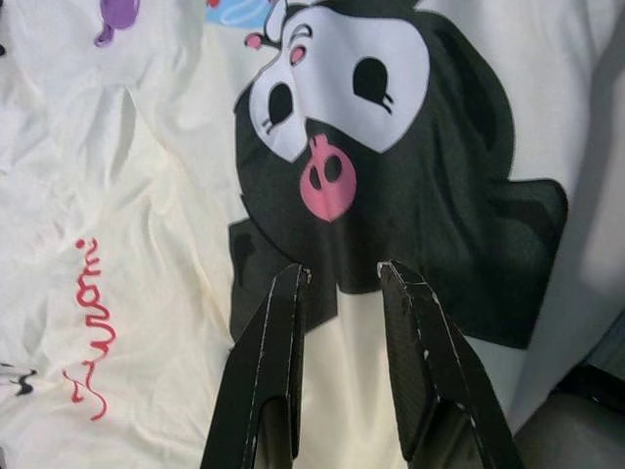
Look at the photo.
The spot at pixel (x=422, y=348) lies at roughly 0.07 metres from the camera.
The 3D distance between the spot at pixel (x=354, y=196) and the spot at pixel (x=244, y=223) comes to 0.07 metres.
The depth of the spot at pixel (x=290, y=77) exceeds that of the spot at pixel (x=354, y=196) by 0.03 metres.
